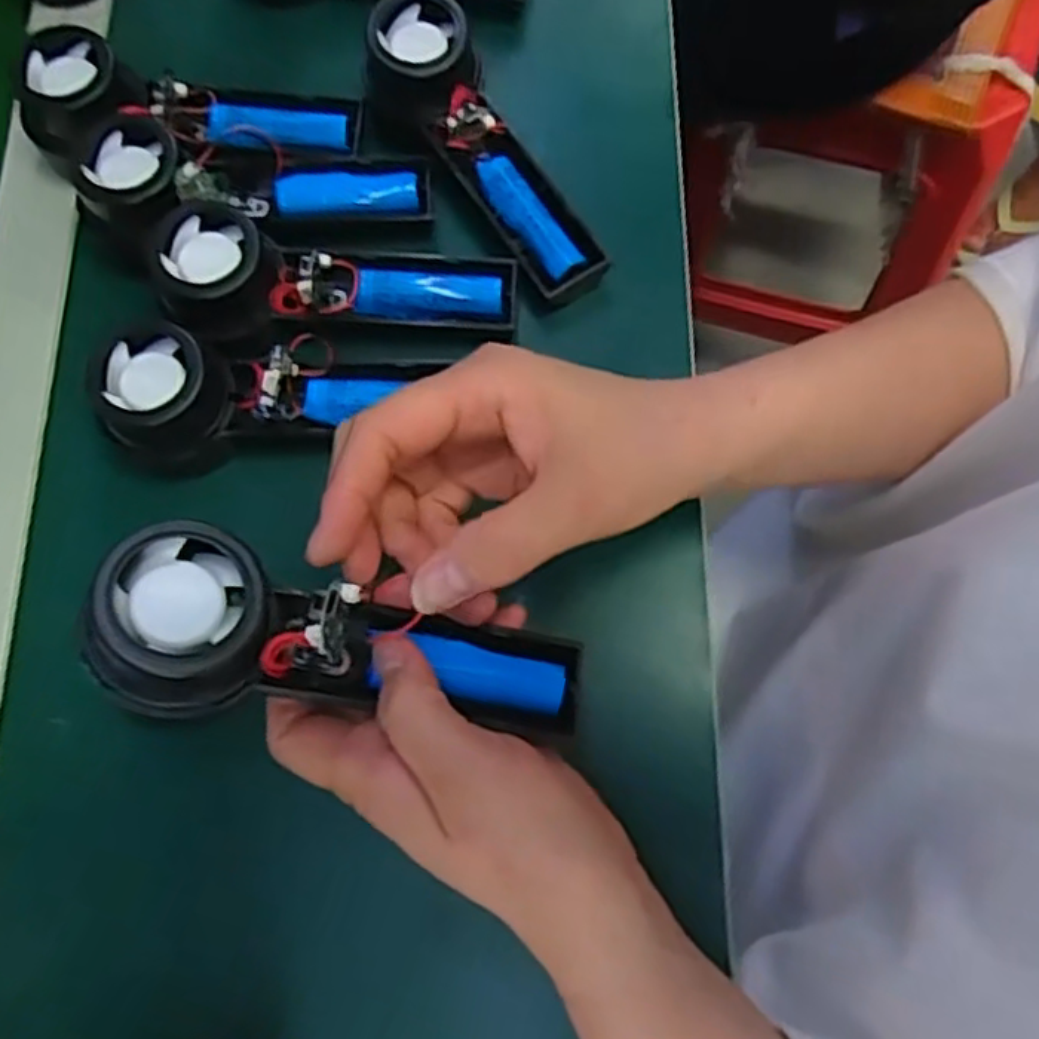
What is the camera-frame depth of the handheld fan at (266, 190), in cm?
41.8
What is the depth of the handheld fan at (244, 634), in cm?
29.0
